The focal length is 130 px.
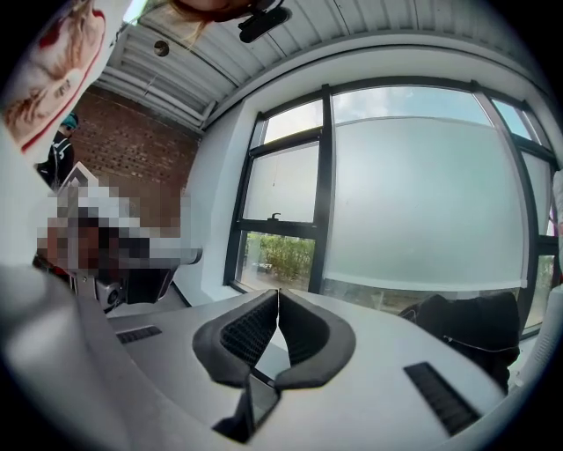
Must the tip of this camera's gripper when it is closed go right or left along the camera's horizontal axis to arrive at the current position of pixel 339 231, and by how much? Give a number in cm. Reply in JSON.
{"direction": "right", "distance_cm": 41.0}

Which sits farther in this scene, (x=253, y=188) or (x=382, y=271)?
(x=253, y=188)

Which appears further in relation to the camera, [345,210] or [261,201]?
[261,201]

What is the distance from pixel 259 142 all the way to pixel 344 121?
0.95m

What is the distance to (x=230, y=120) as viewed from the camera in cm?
141.1

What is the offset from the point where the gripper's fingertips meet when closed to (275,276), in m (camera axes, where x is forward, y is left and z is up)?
(0.948, 0.031, -0.389)

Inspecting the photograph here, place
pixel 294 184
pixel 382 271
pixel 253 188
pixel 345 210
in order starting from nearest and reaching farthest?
pixel 382 271 → pixel 345 210 → pixel 294 184 → pixel 253 188

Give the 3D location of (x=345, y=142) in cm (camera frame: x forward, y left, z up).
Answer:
(92.1, -52.7, 65.3)

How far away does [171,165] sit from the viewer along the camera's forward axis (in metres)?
1.58

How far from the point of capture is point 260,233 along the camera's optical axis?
1.22 meters

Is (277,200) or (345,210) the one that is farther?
(277,200)

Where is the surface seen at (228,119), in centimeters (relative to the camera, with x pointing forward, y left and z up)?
(145.4, 69.8, 138.6)

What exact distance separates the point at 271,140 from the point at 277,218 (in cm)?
89.6

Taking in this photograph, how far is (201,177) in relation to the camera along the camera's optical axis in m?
1.44

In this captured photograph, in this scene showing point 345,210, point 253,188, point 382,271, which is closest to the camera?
point 382,271

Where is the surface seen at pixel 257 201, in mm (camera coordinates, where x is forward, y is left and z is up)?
(1266, 223, 207)

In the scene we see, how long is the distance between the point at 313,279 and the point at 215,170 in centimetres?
136.5

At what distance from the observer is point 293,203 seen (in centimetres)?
104.2

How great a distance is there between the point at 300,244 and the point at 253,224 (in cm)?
48.3

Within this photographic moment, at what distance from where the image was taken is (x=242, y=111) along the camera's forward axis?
51.28 inches

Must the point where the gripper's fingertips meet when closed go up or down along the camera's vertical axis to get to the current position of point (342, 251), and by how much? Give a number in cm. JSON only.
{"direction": "down", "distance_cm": 13.7}

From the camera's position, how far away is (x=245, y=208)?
1.34 meters

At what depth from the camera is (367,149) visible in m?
0.82

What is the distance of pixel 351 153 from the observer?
884 millimetres

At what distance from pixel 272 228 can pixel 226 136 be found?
3.931 ft

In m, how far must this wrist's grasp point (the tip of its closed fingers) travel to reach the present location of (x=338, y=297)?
0.89

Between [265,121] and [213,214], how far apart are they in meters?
1.34
